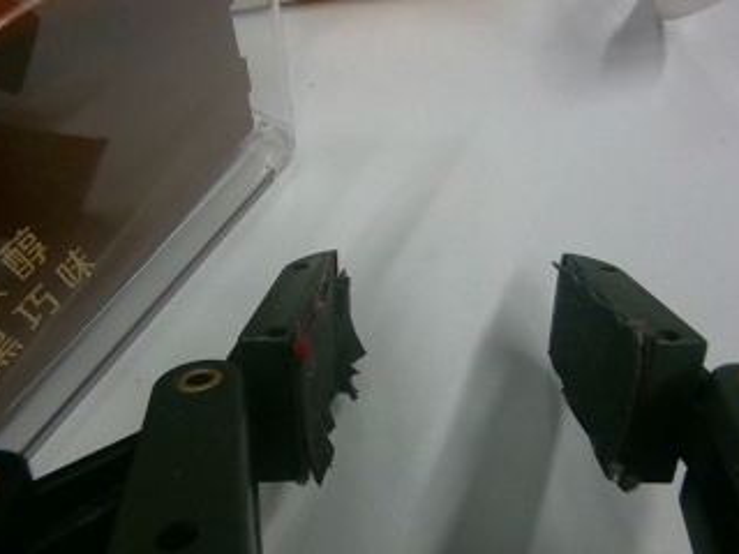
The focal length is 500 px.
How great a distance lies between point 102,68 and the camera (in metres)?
0.085

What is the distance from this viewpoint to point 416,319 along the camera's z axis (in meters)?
0.116

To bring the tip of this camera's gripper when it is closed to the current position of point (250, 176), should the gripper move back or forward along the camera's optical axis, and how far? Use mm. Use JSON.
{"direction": "forward", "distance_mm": 23}

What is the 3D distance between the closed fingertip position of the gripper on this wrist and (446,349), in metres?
0.015

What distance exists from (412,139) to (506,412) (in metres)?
0.082

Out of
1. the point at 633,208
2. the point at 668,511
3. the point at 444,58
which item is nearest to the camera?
the point at 668,511

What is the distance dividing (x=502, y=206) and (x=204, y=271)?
0.078 meters

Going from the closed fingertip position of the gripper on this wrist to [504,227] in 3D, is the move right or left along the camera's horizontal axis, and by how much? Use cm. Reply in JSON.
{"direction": "right", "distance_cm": 1.9}

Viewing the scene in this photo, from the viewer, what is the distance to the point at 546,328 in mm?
116

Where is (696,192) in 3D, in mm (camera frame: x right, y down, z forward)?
(95, -25, 140)

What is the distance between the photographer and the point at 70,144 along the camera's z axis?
85 mm

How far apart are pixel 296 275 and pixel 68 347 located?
5.2 centimetres

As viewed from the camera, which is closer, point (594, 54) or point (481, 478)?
point (481, 478)

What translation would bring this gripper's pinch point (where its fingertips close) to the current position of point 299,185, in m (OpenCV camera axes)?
(-0.036, -0.026, 0.025)

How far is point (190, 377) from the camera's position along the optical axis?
0.068 meters

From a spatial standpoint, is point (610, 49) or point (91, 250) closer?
point (91, 250)

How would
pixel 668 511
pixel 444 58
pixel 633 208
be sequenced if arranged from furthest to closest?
pixel 444 58, pixel 633 208, pixel 668 511

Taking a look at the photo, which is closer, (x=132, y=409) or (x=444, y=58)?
(x=132, y=409)

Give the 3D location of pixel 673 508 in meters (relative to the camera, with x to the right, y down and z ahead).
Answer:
(0.061, 0.046, 0.096)

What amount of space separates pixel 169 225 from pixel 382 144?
6.2 cm

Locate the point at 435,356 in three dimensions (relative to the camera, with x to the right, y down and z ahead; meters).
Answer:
(0.015, 0.018, 0.112)

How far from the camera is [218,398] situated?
64mm

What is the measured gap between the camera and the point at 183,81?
0.339 feet

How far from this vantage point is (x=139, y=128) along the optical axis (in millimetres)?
97

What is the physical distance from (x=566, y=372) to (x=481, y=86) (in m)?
0.108

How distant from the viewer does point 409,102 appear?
15.4 cm

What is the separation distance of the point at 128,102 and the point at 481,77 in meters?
0.111
